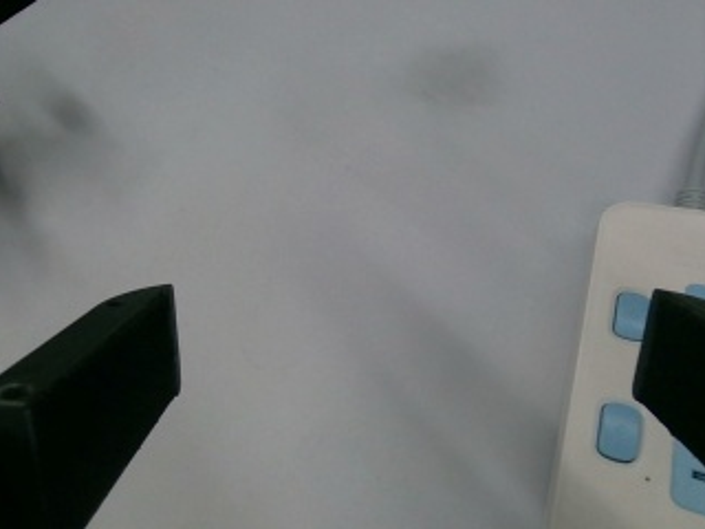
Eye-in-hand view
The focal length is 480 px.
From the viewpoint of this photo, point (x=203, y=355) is 9.5 in away.
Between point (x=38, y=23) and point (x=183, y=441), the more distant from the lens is point (x=38, y=23).
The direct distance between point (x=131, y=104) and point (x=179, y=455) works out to 10.3 in.
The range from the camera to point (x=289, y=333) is 9.2 in.
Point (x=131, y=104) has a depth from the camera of 14.0 in.
